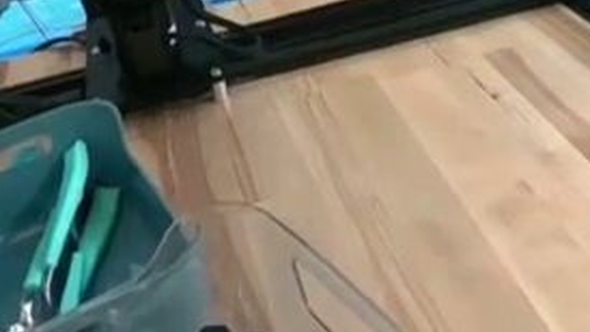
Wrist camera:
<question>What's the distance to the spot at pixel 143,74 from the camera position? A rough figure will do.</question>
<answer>61 cm</answer>
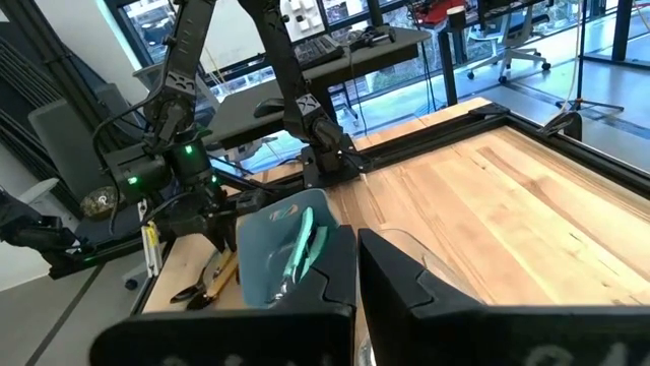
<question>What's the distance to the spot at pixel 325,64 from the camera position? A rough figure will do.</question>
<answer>104 cm</answer>
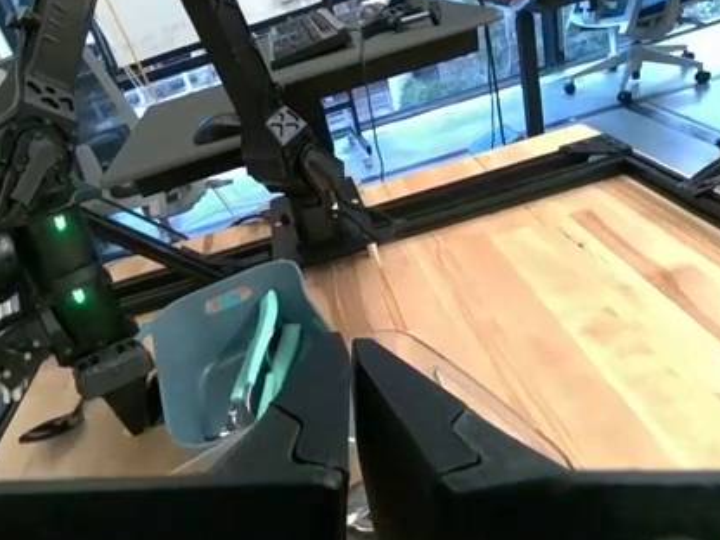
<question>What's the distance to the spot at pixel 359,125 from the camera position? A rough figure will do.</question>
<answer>350 cm</answer>
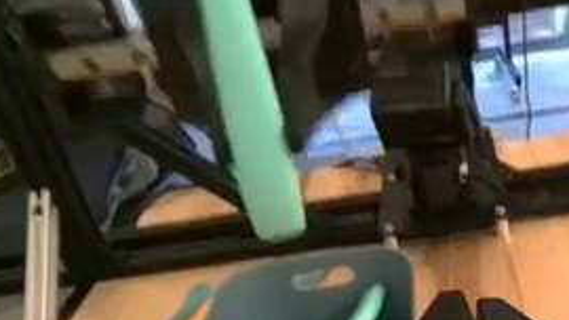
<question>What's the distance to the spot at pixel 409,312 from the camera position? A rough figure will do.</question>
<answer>49 cm</answer>
